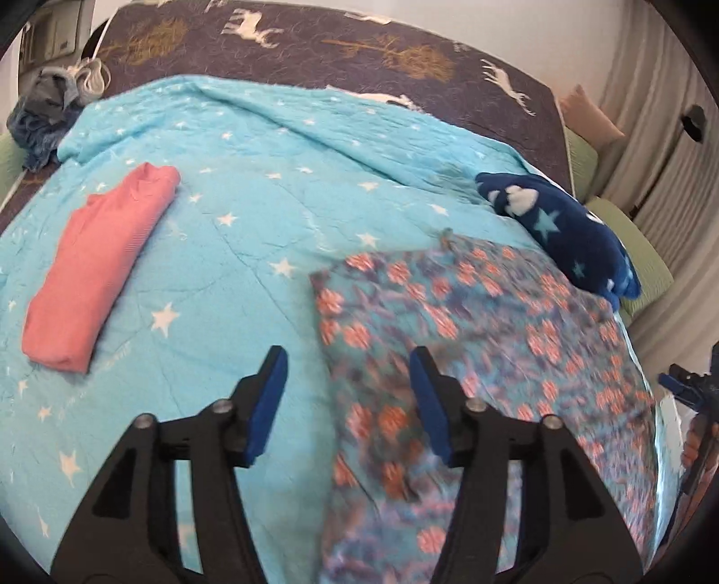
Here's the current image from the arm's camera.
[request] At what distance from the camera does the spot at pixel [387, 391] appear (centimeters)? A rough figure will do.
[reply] It's 15cm away.
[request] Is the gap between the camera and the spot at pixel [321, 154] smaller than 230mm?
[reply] No.
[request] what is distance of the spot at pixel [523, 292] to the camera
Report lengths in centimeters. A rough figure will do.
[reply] Somewhere near 24cm.
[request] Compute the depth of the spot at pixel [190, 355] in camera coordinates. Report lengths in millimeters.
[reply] Estimated at 152mm.
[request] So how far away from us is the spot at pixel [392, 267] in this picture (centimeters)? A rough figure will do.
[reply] Depth: 22cm.
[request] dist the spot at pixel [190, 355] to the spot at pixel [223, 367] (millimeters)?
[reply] Close to 25mm.
